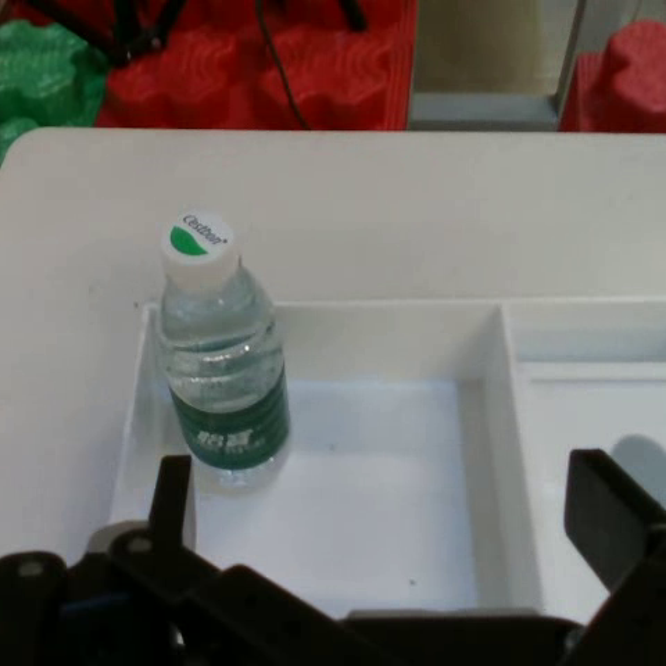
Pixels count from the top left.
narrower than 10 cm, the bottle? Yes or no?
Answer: yes
